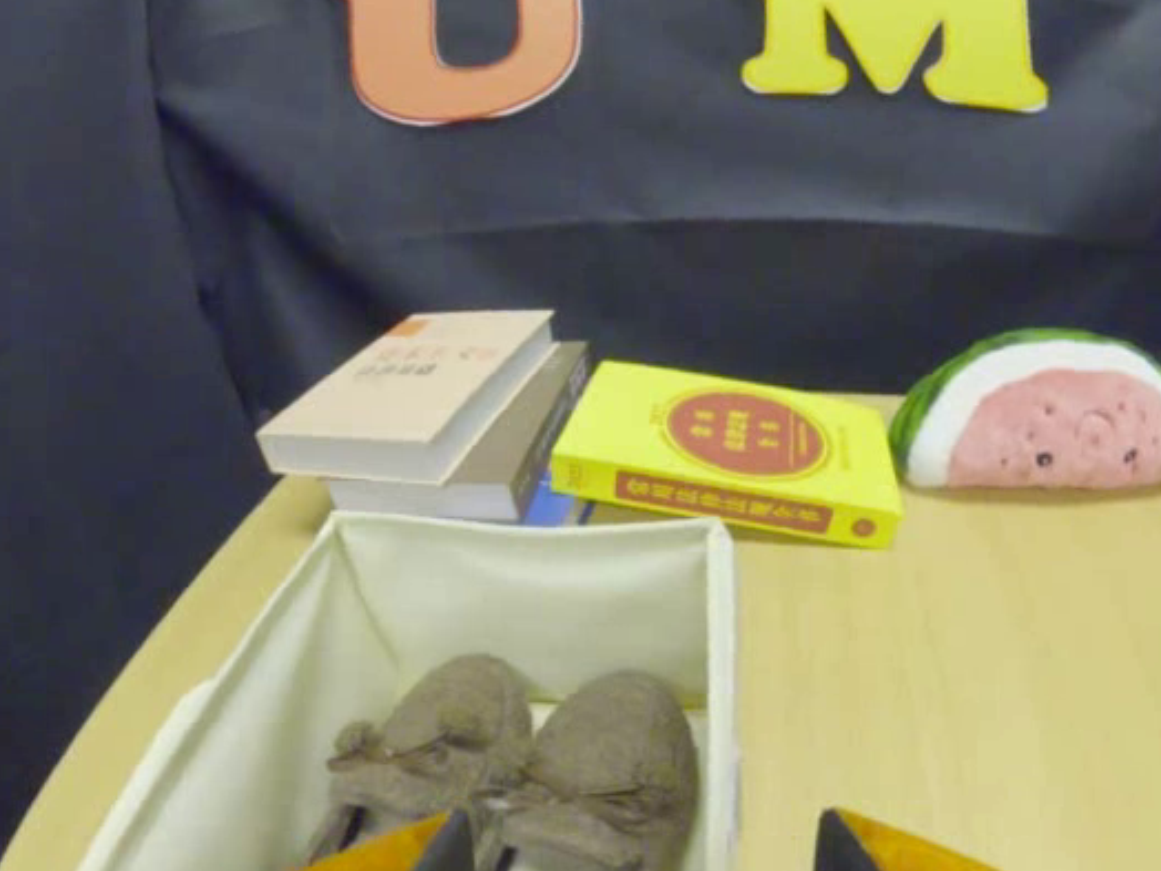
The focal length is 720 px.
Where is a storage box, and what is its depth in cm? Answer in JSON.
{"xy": [586, 601], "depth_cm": 31.7}
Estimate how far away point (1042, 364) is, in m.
0.541
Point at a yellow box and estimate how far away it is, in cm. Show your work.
Location: (763, 457)
Opposite edges: (569, 422), (898, 483)
Size in pixels = √((898 - 569)² + (483 - 422)²) = 335 px
True size ≈ 26.2 cm
Depth = focal length · true size / size in pixels = 720 · 26.2 / 335 = 56.3 cm
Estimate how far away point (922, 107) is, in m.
0.664
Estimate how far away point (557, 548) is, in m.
0.298
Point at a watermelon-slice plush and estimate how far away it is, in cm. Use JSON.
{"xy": [1049, 413], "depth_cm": 53.8}
